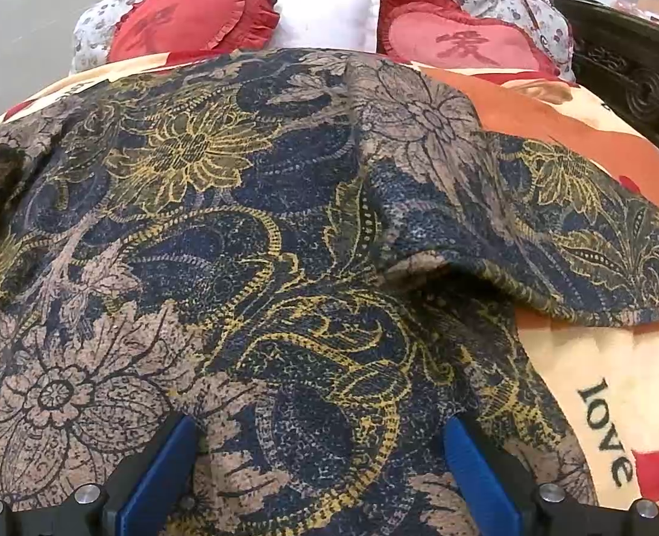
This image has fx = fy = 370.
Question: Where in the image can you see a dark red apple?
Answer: I can't find the dark red apple in this picture.

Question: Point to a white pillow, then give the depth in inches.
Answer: (330, 15), 25.0 inches

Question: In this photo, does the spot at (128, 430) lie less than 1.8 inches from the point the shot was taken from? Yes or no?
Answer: No

